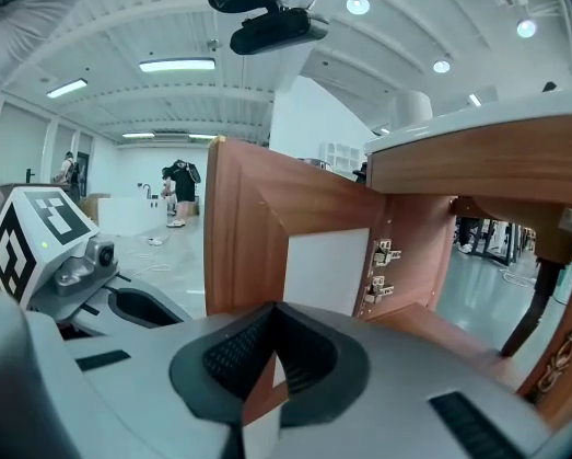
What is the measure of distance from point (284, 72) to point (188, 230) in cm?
333.3

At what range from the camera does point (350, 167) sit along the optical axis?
3.89 meters

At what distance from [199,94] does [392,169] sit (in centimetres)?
399.8

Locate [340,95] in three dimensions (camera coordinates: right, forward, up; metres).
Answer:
(2.624, 6.138, 6.099)

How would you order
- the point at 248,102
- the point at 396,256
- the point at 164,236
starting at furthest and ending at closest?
the point at 248,102
the point at 164,236
the point at 396,256

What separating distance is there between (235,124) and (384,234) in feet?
17.47

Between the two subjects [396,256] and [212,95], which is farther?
[212,95]

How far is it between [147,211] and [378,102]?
10140mm

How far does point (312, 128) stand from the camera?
3457 millimetres

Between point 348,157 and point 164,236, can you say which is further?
point 348,157

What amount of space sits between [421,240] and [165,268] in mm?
1808

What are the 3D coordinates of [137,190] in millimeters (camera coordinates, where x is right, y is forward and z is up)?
(-5646, 4800, 1441)

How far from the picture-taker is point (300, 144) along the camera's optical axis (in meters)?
3.42

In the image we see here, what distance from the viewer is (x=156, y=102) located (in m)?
2.71

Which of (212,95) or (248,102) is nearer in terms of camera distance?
(212,95)

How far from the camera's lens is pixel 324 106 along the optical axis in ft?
11.40

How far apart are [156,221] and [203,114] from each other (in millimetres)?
3156

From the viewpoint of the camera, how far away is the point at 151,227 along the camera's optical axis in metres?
2.72

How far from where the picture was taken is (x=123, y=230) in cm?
199.4

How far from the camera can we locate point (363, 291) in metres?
0.29

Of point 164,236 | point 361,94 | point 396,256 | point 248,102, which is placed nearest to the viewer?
point 396,256

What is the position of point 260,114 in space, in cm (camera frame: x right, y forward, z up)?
(-63.4, 375.7, 303.4)

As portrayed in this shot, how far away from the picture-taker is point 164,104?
2877 millimetres
